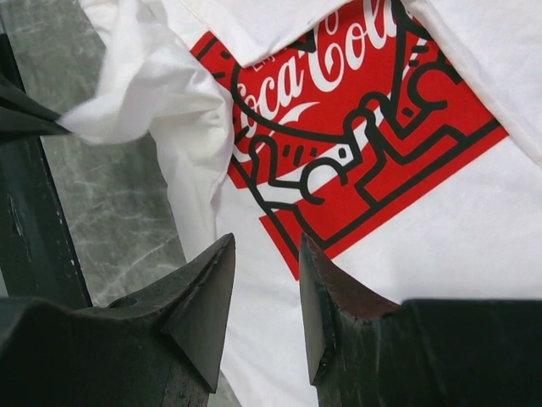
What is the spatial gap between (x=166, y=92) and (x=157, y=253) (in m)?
0.164

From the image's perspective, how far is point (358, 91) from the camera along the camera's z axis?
0.287m

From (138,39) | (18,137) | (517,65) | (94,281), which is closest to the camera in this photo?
(517,65)

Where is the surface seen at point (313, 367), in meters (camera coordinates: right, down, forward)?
(0.010, 0.046, 0.092)

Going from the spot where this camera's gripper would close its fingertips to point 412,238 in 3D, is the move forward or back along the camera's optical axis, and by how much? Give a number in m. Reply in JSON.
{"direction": "forward", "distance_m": 0.120}

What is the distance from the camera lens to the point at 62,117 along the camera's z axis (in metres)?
0.288

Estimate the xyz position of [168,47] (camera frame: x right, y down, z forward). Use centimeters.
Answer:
(-10.5, -14.9, 32.0)

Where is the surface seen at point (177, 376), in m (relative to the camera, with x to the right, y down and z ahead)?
(-0.022, 0.038, 0.072)

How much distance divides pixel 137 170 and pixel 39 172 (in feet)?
0.500

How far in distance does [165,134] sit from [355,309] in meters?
0.304

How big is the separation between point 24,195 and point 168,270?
231 mm

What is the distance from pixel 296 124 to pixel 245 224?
0.343 feet

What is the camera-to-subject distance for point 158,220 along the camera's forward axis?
354mm

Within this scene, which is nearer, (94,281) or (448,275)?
(448,275)

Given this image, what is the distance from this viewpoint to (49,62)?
1.368 feet

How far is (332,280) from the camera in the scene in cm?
9.3

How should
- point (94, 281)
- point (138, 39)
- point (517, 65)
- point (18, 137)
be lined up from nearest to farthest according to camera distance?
point (517, 65)
point (18, 137)
point (138, 39)
point (94, 281)

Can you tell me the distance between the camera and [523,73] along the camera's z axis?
0.808 feet

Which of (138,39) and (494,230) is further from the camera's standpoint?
(138,39)

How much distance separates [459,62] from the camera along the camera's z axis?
255mm

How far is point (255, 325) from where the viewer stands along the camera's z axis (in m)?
0.310

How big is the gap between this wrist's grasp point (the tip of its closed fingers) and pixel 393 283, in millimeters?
166

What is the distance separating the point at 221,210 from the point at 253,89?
120mm

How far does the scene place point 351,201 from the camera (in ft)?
0.938

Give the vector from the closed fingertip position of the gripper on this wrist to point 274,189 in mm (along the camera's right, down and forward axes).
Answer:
(3, -30, 160)

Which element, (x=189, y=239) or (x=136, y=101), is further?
(x=189, y=239)

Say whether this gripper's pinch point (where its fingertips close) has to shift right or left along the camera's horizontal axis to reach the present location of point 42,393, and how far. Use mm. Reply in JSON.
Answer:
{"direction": "left", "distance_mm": 21}
